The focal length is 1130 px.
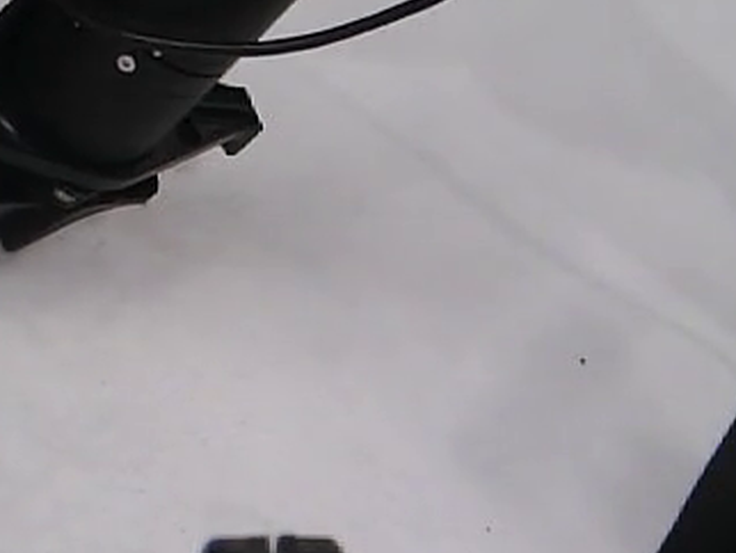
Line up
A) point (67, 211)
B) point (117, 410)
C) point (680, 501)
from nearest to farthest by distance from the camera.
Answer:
point (67, 211), point (117, 410), point (680, 501)

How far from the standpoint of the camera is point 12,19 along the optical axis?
33.9 cm

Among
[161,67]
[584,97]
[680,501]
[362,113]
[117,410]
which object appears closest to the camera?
[161,67]

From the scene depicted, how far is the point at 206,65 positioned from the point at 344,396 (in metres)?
0.178

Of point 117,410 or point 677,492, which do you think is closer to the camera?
point 117,410

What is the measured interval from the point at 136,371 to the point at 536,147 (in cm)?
25.9

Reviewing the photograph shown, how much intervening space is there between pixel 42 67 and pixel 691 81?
1.454 ft

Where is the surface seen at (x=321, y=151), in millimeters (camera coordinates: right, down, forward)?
(-23, -59, 541)

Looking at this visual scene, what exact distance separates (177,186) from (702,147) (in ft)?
1.000

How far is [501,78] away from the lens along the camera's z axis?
61.7cm

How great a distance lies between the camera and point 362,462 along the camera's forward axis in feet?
1.497

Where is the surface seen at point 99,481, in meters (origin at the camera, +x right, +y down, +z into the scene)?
(-0.100, 0.076, 0.410)

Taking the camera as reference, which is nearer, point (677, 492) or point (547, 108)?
point (677, 492)

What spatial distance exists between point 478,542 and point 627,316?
153 millimetres

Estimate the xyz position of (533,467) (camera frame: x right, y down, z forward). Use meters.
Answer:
(0.070, 0.081, 0.486)

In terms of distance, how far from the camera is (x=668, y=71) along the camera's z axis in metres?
0.670

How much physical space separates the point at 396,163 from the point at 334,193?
0.137 ft

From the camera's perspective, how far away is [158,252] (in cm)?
47.6

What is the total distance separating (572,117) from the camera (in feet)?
2.034

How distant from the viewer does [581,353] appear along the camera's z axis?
1.741 ft

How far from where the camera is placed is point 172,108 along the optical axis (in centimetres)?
35.3

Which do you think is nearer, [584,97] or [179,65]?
[179,65]

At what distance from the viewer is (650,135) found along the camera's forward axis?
2.082 feet
